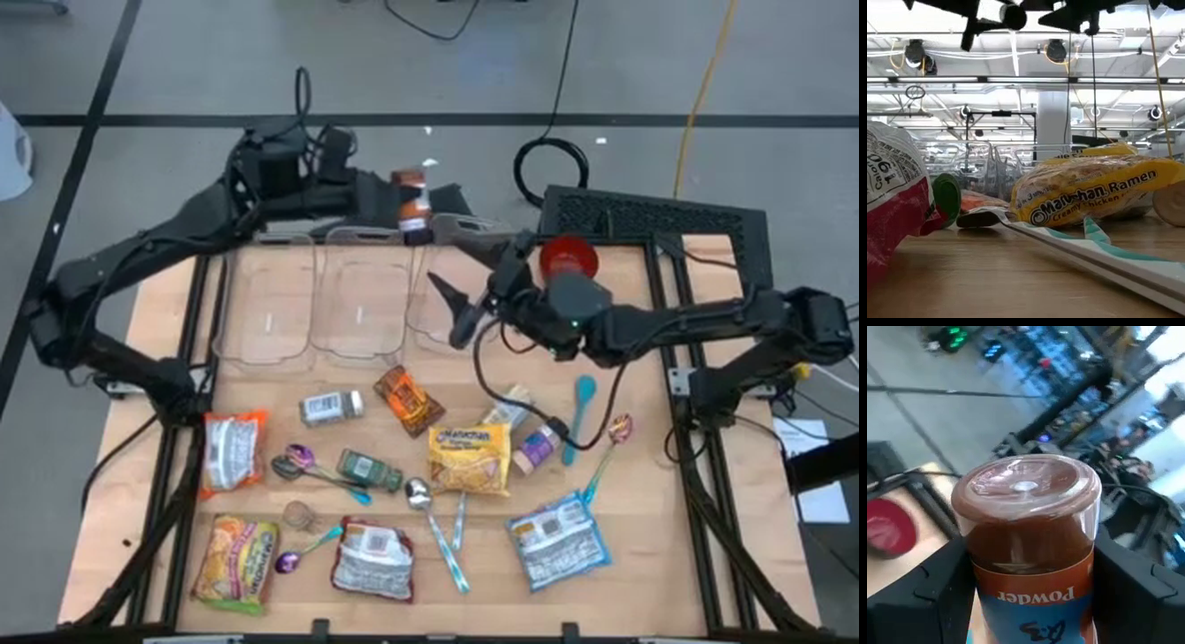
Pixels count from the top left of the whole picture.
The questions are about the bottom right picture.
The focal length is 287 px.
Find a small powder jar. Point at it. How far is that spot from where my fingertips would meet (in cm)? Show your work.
Where the fingertips would meet: pixel (1023, 538), depth ≈ 11.0 cm
Small powder jar: pixel (1028, 542), depth ≈ 7.3 cm
Ahead = object depth − fingertip depth = 7.3 − 11.0 = -3.7 cm
Right of the fingertips ≈ -0.2 cm
Down from the fingertips ≈ -0.5 cm
Total distance = √(ahead² + right² + down²) = √((-3.7)² + (-0.2)² + (-0.5)²) = 3.7 cm
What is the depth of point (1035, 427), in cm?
105.5
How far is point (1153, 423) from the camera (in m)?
4.260
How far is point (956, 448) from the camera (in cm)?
286.6
